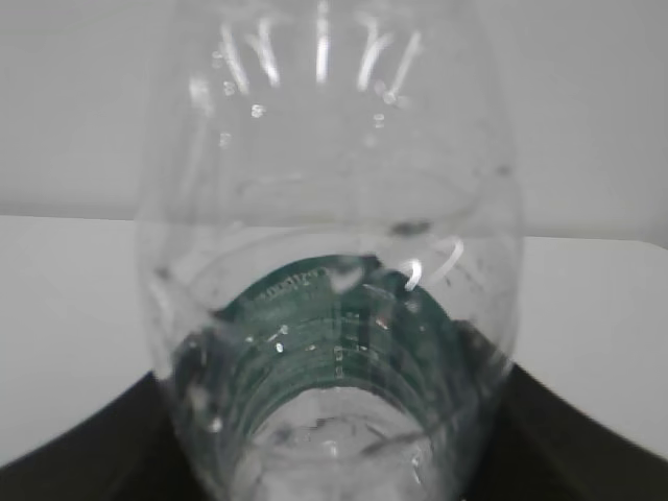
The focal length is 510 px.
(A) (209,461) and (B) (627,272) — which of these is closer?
(A) (209,461)

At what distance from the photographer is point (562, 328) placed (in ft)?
1.148

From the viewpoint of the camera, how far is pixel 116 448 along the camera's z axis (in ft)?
0.229

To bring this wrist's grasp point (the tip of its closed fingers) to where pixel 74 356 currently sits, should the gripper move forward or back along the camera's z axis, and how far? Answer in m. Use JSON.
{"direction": "forward", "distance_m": 0.202}

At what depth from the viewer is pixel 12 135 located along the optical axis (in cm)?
40.4

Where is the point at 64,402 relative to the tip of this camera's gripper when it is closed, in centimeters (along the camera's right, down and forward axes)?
(-15.5, 7.3, 17.6)

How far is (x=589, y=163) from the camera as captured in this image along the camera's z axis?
395 mm

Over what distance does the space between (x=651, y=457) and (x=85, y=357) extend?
328 millimetres

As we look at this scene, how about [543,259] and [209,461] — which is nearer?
[209,461]

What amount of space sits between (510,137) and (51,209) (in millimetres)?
388

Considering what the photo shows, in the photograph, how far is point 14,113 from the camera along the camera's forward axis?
0.392 meters

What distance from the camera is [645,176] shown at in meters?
0.400

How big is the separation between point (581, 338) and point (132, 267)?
1.068 feet

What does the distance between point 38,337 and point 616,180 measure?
432mm

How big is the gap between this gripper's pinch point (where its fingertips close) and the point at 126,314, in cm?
27.4

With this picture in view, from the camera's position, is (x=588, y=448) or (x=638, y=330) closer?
(x=588, y=448)

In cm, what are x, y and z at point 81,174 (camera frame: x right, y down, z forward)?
(-21.0, -4.7, 42.5)

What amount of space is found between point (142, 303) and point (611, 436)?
33.6 cm

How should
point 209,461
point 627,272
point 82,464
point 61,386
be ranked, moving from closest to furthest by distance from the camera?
point 82,464, point 209,461, point 61,386, point 627,272

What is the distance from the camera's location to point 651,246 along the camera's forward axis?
0.425m

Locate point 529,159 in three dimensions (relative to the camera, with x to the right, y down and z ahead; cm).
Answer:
(14.9, -5.6, 39.7)

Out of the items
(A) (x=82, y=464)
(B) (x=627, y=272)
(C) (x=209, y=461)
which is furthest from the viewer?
(B) (x=627, y=272)

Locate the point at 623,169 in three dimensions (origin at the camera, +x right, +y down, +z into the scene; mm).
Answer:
(221, -48, 397)

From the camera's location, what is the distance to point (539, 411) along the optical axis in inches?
3.13

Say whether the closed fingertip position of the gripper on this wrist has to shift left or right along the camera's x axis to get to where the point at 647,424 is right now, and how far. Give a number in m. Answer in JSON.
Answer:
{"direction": "right", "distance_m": 0.177}

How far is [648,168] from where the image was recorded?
395 millimetres

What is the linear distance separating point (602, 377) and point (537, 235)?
0.153m
